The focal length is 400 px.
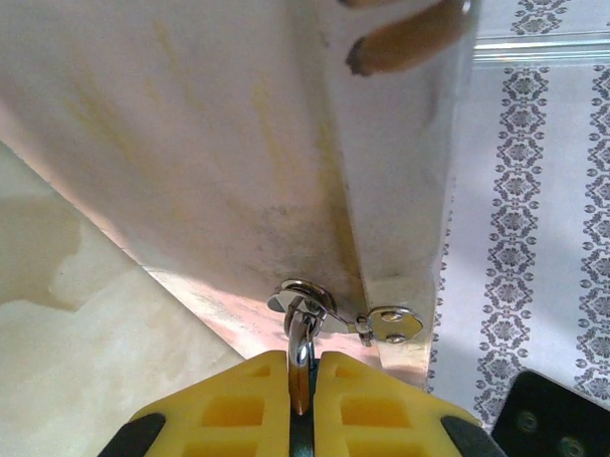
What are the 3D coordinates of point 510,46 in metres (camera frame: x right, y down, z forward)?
(0.357, -0.316, 0.687)

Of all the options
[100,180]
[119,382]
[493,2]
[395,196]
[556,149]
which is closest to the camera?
[395,196]

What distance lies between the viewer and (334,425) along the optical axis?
0.061 metres

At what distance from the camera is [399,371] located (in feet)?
0.406

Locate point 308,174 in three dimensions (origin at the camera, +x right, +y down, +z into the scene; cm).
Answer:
(0.0, -0.9, 6.5)

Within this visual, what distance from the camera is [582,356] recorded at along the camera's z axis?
596 millimetres

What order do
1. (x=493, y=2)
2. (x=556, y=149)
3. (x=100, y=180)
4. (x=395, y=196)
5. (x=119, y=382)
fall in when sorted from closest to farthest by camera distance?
(x=395, y=196) → (x=100, y=180) → (x=119, y=382) → (x=493, y=2) → (x=556, y=149)

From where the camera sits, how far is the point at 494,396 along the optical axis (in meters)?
0.620

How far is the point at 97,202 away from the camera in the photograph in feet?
0.313

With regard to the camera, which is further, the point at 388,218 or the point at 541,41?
the point at 541,41

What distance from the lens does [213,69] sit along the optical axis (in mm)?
54

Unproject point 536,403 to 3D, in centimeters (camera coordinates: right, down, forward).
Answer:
(10.0, 7.5, 17.0)

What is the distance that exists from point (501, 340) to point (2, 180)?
69.4 cm

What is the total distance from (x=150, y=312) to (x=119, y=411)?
0.031 m

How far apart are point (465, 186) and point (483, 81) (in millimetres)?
196

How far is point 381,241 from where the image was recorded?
7.3 cm

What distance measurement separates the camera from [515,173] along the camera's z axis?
0.670 metres

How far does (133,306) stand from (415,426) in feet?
0.302

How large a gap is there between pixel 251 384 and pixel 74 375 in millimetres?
58

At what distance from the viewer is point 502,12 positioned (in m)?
0.627

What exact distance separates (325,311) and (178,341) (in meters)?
0.073

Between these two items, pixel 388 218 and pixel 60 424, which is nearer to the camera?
pixel 388 218

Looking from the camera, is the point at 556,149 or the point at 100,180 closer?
the point at 100,180
